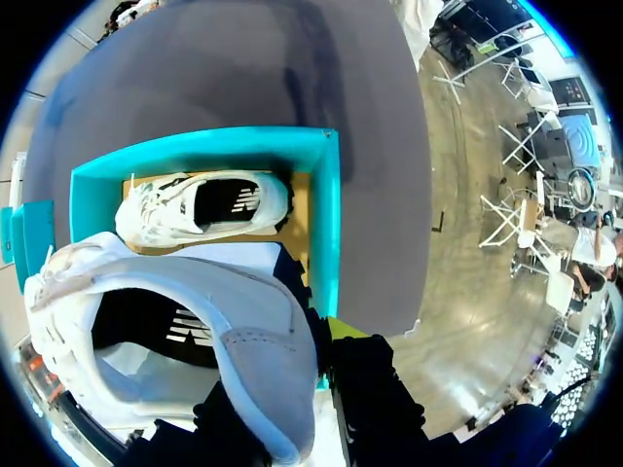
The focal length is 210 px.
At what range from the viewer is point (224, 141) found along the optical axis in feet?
0.575

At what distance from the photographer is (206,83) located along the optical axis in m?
0.260

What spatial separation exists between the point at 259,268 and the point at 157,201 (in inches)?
7.15

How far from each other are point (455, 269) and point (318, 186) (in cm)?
157.8

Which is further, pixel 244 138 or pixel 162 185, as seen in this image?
pixel 162 185

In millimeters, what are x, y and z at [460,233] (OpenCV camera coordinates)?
(1150, -42, 1262)

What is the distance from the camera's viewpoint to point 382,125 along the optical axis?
31.3 centimetres

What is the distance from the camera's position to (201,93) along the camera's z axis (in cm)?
26.3

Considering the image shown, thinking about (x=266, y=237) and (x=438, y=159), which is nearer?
(x=266, y=237)

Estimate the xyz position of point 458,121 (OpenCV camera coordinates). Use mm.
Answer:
(1200, -945, 1126)

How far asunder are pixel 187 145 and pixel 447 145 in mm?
1598

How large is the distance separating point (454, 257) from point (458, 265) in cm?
9.4

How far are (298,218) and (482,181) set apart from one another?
179.3 cm

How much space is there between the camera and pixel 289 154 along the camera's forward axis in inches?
8.70

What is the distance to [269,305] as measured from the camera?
0.261 feet

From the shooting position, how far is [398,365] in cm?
138.9

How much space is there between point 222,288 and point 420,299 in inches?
16.39

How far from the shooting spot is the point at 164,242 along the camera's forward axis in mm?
201

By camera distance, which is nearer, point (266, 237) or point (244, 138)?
point (244, 138)

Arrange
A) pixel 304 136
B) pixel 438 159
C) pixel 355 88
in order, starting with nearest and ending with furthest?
1. pixel 304 136
2. pixel 355 88
3. pixel 438 159

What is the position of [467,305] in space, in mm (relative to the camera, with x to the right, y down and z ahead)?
(1446, 610, 1403)

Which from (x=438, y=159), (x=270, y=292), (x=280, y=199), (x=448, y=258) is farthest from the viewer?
(x=448, y=258)

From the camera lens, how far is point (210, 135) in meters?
0.157
